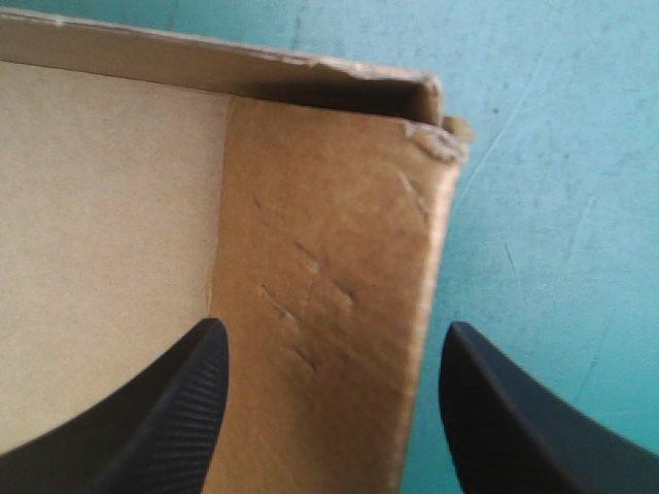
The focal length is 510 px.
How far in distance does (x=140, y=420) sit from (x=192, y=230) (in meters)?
0.12

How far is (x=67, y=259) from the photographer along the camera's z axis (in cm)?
19.8

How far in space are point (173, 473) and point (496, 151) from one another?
15.2 centimetres

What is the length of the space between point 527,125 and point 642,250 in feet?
0.21

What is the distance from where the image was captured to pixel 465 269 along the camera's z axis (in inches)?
7.70

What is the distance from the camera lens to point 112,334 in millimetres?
203

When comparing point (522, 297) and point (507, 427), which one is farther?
point (522, 297)

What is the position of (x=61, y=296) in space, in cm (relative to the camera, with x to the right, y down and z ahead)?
(-10.5, 2.9, 20.1)

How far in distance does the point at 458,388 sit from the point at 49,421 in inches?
7.22

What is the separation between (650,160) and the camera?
18.6 centimetres

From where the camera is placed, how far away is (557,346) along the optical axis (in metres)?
0.20

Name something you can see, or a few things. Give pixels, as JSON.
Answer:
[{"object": "box", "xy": [320, 258]}]

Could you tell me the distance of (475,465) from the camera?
0.322 ft

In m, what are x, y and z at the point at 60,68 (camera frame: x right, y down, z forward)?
(-0.096, -0.056, 0.184)

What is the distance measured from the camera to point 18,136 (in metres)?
0.19

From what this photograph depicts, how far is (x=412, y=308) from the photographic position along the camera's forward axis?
0.309 feet

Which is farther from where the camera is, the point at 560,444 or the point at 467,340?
the point at 467,340

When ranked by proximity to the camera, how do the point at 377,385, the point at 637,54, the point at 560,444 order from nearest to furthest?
the point at 560,444 → the point at 377,385 → the point at 637,54
